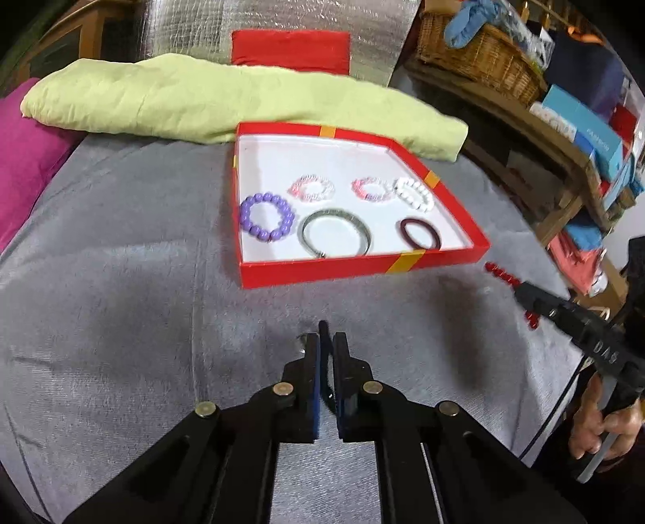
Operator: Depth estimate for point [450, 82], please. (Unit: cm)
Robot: Looks like 53.8 cm.
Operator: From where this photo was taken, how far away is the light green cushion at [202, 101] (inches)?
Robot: The depth is 9.9 in.
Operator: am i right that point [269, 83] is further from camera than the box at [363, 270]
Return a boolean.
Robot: true
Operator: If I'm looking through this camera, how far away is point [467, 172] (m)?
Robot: Looks like 0.480 m.
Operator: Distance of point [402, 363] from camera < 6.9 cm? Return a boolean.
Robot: false
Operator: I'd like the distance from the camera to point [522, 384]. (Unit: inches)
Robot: Estimated at 6.8 in.
